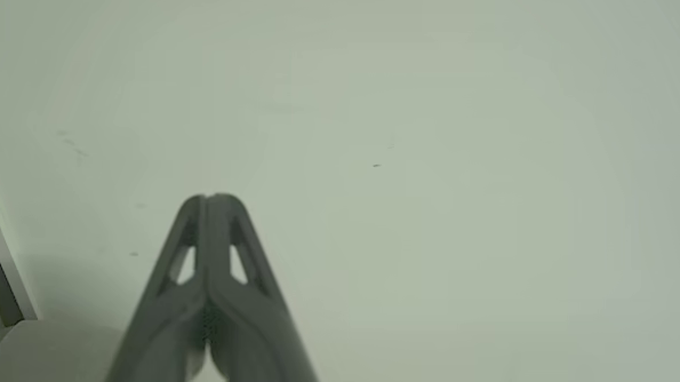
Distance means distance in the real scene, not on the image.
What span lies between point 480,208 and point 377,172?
0.137m

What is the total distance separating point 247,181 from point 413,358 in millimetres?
368

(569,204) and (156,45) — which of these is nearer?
(156,45)

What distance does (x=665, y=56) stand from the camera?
2.185ft

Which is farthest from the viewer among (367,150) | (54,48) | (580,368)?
(580,368)

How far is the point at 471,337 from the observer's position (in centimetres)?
82.7

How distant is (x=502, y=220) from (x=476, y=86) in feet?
0.595

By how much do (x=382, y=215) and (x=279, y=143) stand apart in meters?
0.168

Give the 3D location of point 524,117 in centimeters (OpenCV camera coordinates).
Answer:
(20.3, -8.4, 68.8)

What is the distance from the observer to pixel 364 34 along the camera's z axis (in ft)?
2.007

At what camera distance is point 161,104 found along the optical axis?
24.14 inches

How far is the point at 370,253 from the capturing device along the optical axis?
765 millimetres

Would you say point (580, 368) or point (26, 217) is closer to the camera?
point (26, 217)

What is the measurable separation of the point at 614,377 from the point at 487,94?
49.0cm

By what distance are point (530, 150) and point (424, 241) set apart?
0.165 metres

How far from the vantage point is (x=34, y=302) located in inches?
29.19

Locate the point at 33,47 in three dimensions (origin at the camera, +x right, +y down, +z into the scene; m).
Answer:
(-0.332, -0.161, 0.551)

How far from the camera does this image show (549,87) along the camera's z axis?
2.203 ft

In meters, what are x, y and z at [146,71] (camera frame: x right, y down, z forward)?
(-0.212, -0.135, 0.590)

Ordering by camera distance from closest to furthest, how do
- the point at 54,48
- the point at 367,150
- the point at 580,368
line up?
the point at 54,48, the point at 367,150, the point at 580,368

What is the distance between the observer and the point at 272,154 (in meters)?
0.670

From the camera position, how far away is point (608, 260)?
0.788 m
